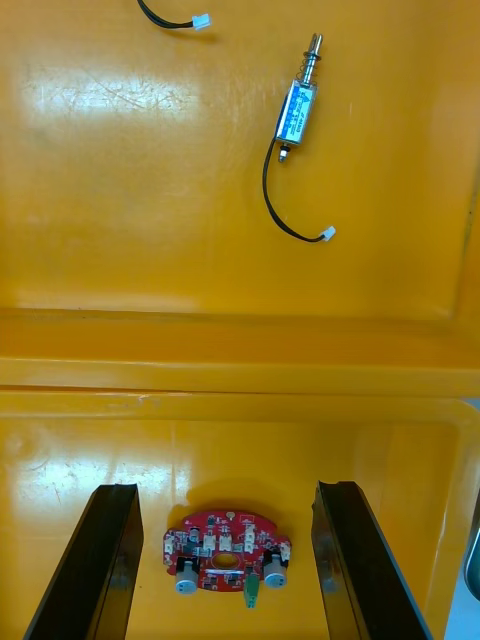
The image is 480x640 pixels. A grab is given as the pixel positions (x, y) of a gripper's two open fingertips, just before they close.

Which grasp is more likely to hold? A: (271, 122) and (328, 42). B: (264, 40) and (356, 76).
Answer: B

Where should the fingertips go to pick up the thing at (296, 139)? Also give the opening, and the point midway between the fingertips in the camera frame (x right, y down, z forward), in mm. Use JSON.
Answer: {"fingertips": [[266, 84], [330, 103]], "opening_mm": 36, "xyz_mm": [36, -115, 207]}

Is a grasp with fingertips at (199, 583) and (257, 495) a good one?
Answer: Yes

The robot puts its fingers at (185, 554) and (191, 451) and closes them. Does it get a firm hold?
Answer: No

